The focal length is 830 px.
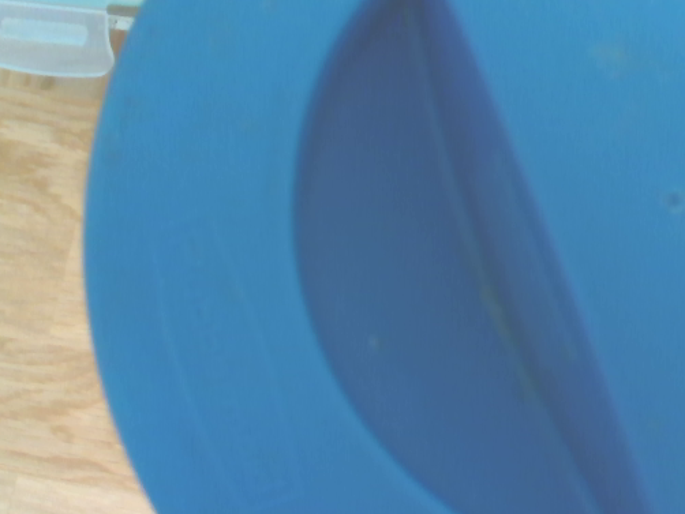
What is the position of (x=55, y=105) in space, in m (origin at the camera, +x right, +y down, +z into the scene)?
(-0.117, -0.062, 0.347)

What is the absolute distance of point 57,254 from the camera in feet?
1.110

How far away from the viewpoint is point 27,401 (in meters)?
0.330

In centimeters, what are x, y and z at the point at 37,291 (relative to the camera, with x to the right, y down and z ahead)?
(-12.1, 1.4, 33.6)

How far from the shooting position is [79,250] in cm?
33.9

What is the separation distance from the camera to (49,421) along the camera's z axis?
32.9cm

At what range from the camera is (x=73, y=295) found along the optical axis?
0.336 m

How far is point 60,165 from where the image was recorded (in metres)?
0.344

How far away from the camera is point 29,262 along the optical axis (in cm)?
33.8

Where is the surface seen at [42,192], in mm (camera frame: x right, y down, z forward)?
(-120, -26, 342)

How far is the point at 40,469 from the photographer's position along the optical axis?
1.070 feet

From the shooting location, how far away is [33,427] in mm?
328

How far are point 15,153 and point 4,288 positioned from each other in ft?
0.180
